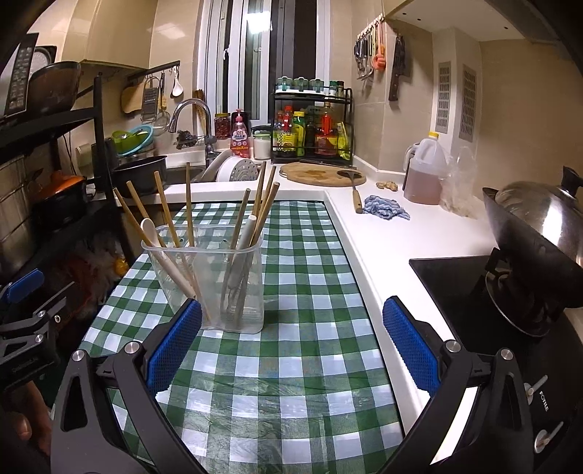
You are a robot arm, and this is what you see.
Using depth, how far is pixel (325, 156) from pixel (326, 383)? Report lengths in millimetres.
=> roughly 1002 mm
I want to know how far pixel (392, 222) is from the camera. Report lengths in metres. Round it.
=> roughly 0.52 m
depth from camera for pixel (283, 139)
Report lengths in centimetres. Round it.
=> roughly 100 cm
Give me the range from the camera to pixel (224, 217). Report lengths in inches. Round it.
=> roughly 25 in
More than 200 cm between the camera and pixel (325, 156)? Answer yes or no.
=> no
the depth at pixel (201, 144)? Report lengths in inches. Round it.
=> roughly 41 in
